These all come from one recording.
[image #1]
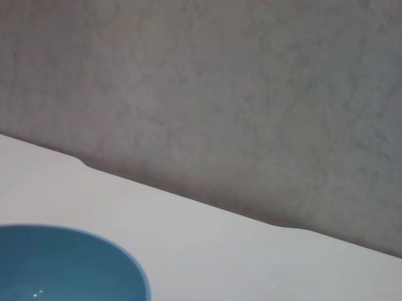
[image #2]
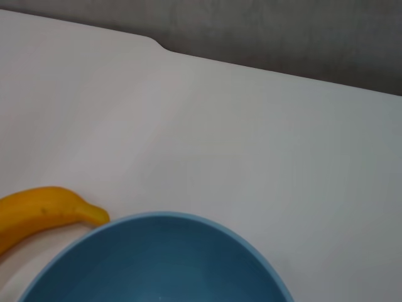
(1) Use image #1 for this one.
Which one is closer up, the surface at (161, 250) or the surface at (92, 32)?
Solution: The surface at (161, 250)
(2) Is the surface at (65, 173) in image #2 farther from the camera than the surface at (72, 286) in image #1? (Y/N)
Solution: Y
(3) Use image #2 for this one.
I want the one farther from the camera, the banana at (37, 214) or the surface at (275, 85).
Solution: The surface at (275, 85)
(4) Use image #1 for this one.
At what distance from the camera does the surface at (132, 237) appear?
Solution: 45.5 cm
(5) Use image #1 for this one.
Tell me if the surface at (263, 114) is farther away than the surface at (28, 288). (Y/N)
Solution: Y
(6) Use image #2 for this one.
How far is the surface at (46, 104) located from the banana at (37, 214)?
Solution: 20.8 cm
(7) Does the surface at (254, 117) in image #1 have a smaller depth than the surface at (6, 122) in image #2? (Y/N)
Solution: N
